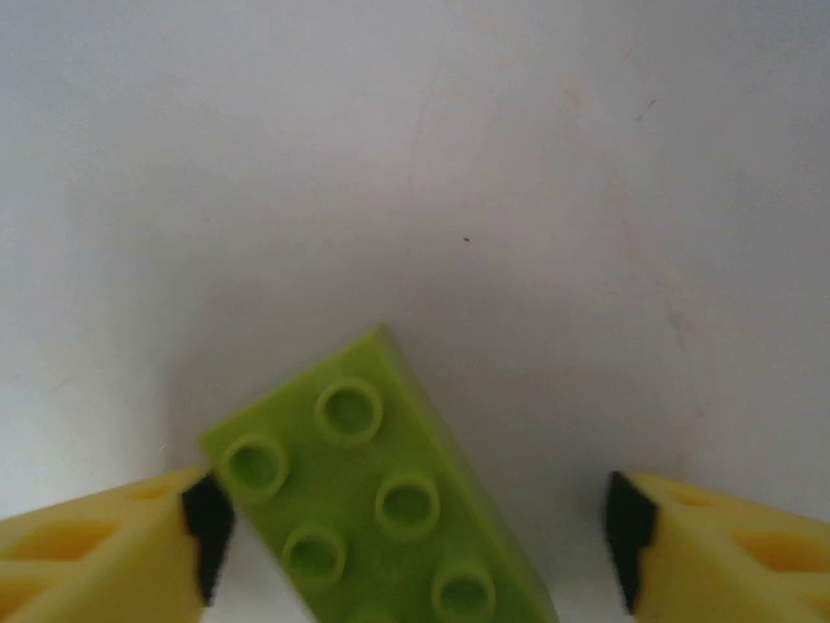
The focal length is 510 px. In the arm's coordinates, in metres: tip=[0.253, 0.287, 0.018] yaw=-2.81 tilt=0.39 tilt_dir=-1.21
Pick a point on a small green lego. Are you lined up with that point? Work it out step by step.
Small green lego: pixel (355, 487)
Where the gripper would land: (419, 493)
Error right in the image: about -0.008 m
Error up in the image: about 0.009 m
Image right, in the arm's axes = (cos(yaw), sin(yaw)) = (cos(-2.81), sin(-2.81)) = (-0.946, -0.326)
Image up, in the arm's axes = (-sin(yaw), cos(yaw)) = (0.326, -0.946)
Move = error right * image right + error up * image up = -0.008 * (-0.946, -0.326) + 0.009 * (0.326, -0.946) = (0.011, -0.006) m
Target = tip + move = (0.253, 0.287) + (0.011, -0.006) = (0.264, 0.281) m
Distance to move = sqrt(0.011^2 + (-0.006)^2) = 0.013 m
Lined up (within 0.02 m)? 0.013 < 0.02, so yes
